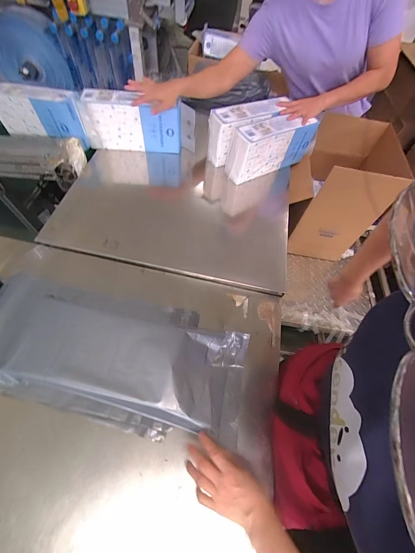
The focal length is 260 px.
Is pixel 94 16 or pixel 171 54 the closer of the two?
pixel 94 16

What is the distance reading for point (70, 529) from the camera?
43.4 cm

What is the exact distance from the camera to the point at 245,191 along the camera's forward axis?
3.156ft

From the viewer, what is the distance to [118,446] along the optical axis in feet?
1.689

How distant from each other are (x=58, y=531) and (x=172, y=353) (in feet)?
1.107

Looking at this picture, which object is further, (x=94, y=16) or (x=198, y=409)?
(x=94, y=16)

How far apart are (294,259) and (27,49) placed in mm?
1590

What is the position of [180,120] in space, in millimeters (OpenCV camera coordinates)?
(-88, -506, 828)

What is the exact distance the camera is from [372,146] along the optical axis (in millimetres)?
1027

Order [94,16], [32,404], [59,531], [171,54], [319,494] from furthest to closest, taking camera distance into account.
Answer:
[171,54] > [94,16] > [32,404] > [59,531] > [319,494]

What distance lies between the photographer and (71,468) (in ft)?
1.573

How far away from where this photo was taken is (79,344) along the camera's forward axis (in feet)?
1.611

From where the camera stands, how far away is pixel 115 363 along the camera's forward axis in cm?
49.0

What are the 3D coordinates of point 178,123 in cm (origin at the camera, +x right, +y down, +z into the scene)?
(-9.5, -49.8, 83.5)

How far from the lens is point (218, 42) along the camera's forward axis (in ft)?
3.930

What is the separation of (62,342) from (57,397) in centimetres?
12.1

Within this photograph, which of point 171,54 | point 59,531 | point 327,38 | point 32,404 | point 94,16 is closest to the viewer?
point 59,531

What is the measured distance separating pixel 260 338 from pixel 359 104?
994 millimetres

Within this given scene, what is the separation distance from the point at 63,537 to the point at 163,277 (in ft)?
1.741

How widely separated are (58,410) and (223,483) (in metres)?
0.345

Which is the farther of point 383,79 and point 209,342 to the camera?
point 383,79

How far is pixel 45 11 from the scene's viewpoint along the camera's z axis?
3.452 feet

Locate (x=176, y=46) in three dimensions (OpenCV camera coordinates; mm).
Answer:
(-165, -1233, 1368)
